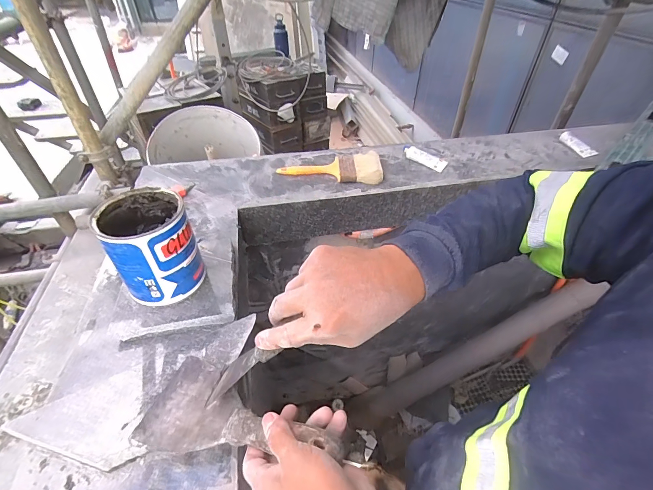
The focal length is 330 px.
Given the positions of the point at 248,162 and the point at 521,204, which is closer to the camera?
the point at 521,204

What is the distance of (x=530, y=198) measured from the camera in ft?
1.109

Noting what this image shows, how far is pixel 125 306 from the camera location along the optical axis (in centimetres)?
43.1

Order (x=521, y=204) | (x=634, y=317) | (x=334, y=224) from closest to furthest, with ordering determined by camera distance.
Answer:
(x=634, y=317), (x=521, y=204), (x=334, y=224)

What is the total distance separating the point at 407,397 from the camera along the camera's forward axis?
4.453 feet

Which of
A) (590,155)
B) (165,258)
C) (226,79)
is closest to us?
(165,258)

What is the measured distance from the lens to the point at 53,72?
82.1 centimetres

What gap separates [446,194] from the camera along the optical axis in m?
0.717

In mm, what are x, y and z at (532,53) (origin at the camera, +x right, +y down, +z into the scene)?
(1263, -1175, 1993)

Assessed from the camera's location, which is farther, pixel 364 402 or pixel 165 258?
pixel 364 402

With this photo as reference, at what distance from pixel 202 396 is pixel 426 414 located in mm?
1261

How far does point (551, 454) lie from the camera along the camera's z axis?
0.709 ft

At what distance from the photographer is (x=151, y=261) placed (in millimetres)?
377

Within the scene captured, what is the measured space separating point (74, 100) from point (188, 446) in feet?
3.162

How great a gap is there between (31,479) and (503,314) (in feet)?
4.367

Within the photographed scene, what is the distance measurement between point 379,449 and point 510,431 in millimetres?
1210

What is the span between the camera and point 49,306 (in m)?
0.913

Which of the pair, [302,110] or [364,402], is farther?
[302,110]

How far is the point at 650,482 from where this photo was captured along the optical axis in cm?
16.1

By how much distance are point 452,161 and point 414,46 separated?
0.448 metres

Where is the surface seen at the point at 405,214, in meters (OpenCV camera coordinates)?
(0.180, -0.069, 0.739)

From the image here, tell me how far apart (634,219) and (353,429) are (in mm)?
1301

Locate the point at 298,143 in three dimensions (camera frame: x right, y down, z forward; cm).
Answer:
(-17.2, -63.3, 202.6)
